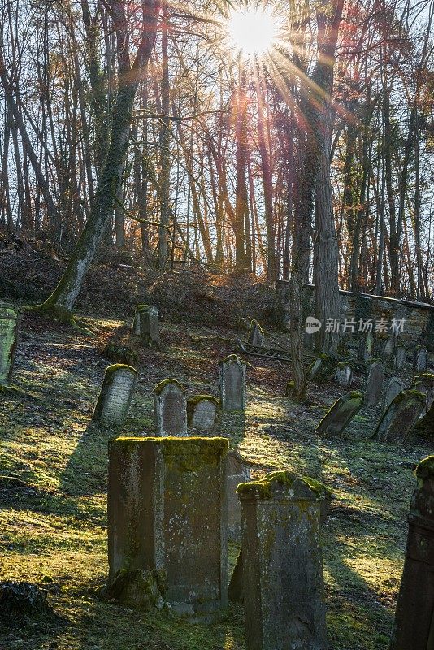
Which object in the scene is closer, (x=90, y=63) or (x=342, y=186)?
(x=90, y=63)

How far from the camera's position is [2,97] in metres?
25.9

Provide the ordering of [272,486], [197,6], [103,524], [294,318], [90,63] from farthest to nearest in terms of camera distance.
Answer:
[90,63] → [197,6] → [294,318] → [103,524] → [272,486]

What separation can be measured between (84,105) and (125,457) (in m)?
25.1

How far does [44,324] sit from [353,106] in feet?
59.5

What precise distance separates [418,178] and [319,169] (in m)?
16.2

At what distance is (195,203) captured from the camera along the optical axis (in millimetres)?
32656

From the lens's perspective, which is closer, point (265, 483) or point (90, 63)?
point (265, 483)

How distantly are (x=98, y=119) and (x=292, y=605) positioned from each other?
22.7 m

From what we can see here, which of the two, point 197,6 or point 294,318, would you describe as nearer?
point 294,318

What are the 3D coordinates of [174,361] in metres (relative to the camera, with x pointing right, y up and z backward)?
(-0.95, -0.81, -17.30)

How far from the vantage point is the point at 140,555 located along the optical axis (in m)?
5.03

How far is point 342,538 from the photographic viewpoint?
7.48 metres

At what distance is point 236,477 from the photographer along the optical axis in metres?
6.76

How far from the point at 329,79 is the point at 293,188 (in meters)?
4.23

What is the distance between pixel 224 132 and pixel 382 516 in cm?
1974

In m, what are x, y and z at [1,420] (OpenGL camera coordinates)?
(-2.67, -1.18, -9.59)

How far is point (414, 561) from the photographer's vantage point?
4.03 metres

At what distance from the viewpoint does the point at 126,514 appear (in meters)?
5.14

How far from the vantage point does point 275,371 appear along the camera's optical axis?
61.4 ft

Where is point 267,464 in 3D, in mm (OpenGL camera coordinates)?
(638, -1750, -9750)

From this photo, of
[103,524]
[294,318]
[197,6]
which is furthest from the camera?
[197,6]

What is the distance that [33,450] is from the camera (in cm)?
864
